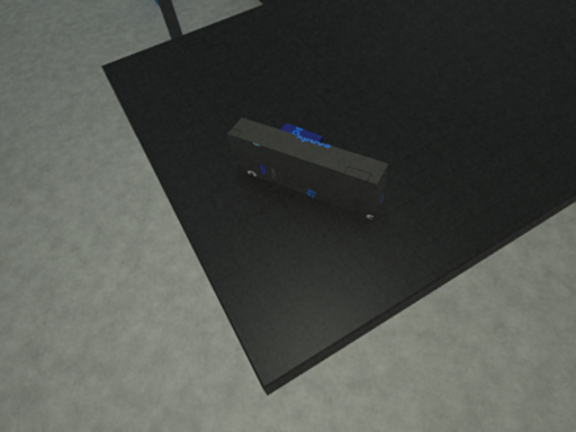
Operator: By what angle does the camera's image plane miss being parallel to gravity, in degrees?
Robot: 54°.
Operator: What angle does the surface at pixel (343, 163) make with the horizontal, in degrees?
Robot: 0°.
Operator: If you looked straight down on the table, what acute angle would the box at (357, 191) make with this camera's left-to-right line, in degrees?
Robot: 29°.
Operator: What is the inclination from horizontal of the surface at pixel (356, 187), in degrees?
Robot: 90°.
